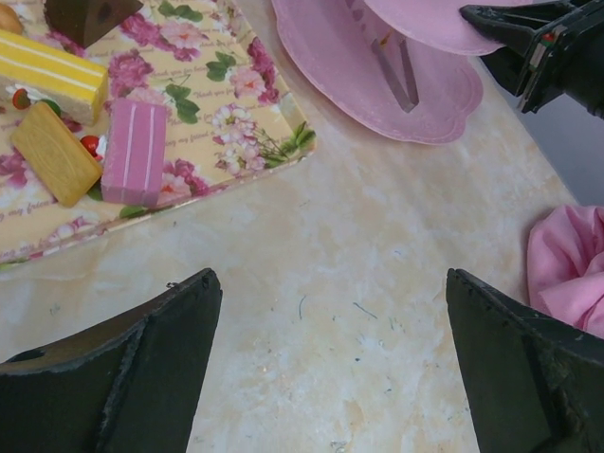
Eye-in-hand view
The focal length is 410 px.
Would a sideways shift to the camera's right take the gripper toward or away from the pink wafer?
Answer:
away from
To centre the biscuit in view, should the wrist camera pan left or right?
Answer:
left
Where, left or right, would the pink wafer be in a left-right mirrored copy of the picture?
Answer:
right
